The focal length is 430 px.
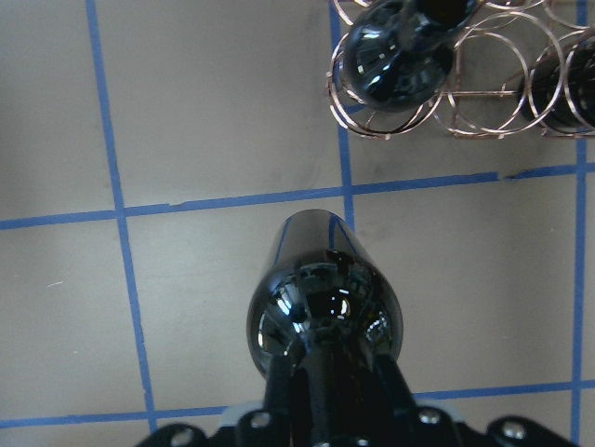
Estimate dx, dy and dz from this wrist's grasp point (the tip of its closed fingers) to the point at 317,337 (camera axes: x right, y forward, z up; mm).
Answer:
(-5, 9, 14)

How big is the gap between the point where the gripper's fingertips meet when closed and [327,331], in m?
0.020

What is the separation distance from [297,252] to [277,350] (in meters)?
0.051

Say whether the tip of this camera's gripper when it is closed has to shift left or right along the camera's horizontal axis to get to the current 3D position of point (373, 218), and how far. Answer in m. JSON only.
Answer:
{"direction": "right", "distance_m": 0.063}

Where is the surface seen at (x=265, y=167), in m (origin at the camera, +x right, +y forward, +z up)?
(-0.039, 0.449, 0.056)

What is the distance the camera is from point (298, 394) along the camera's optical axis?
0.446ft

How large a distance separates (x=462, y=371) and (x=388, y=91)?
346 millimetres

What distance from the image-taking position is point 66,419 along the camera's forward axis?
508mm

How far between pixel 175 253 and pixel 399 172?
0.836 feet

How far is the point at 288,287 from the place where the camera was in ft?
0.629

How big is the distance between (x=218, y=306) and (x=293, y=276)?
30.3 cm

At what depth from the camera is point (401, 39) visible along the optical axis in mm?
233

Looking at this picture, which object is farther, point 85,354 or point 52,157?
point 85,354

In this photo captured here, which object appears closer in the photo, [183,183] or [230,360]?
[183,183]

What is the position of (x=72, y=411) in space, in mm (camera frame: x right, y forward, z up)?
(-272, 506, -225)

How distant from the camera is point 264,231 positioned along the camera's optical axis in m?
0.460

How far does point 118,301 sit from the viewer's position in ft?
1.575

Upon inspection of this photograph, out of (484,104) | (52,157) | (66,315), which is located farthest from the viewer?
(66,315)

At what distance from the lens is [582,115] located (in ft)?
1.046

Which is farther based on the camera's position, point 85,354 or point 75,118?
point 85,354

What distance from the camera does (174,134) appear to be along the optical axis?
447mm

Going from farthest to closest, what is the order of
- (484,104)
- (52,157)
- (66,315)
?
(66,315) > (52,157) > (484,104)

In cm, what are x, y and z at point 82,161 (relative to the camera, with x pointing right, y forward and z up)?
(-23.4, 45.5, 6.3)

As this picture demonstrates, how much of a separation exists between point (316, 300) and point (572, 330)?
412 mm

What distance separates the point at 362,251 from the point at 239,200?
0.805 feet

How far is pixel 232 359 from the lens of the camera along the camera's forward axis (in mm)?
487

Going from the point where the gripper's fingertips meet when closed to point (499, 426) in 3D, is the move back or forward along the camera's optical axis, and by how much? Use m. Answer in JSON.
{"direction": "back", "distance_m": 0.054}
